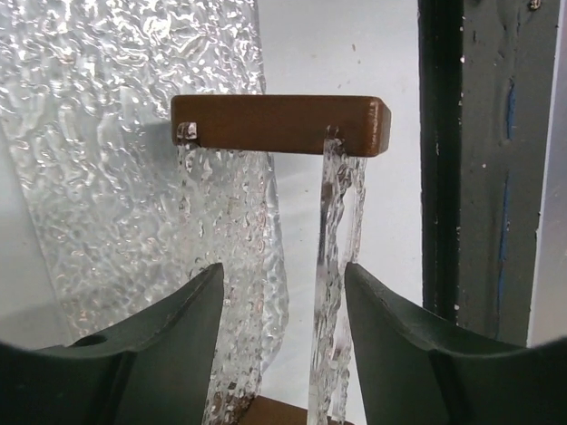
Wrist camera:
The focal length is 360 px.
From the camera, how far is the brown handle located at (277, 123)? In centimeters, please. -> 11 cm
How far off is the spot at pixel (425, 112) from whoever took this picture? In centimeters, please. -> 26 cm
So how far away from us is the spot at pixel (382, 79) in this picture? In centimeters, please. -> 23 cm
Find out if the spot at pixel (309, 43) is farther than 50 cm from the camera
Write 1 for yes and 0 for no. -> 0
